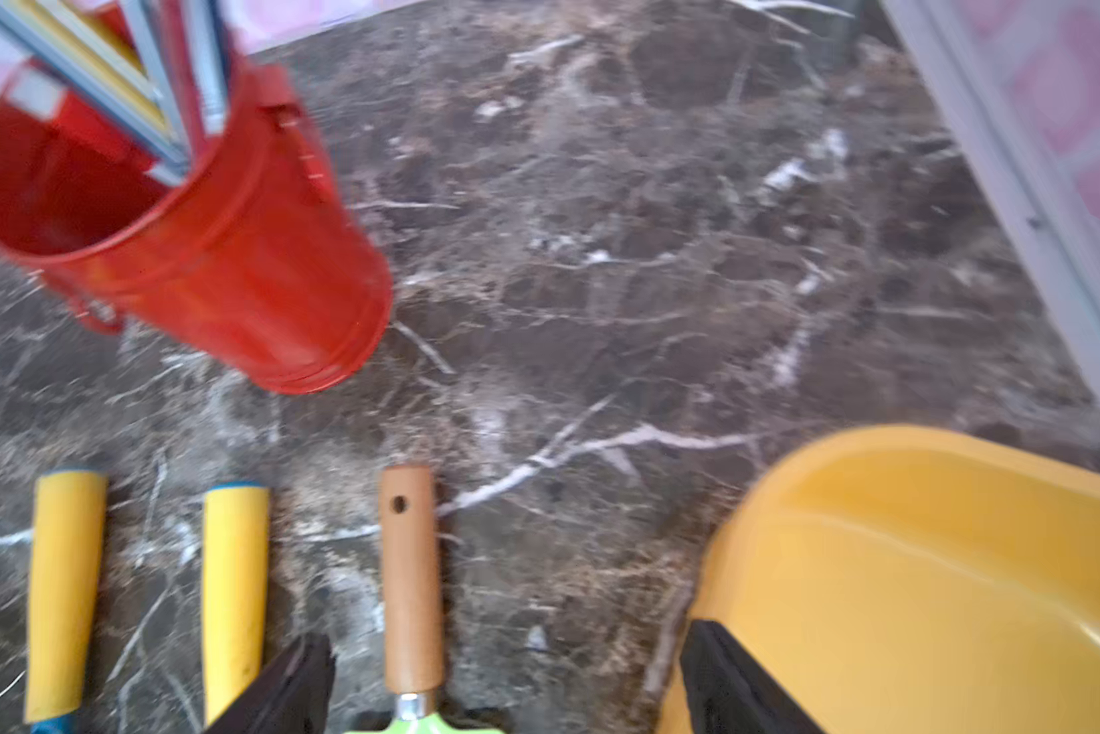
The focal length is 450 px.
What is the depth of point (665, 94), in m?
0.242
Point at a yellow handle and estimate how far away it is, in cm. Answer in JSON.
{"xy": [70, 495], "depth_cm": 21.4}
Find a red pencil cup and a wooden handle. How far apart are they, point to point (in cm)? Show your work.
Red pencil cup: at (235, 258), depth ≈ 14.7 cm
Wooden handle: at (409, 537), depth ≈ 17.7 cm
Difference in the image plane ≈ 10.6 cm
Depth difference = 17.7 − 14.7 = 3.0 cm
Distance = √(difference in the image plane² + depth difference²) = √(10.6² + 3.0²) = 11.0 cm
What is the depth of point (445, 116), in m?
0.263
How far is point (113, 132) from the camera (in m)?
0.163
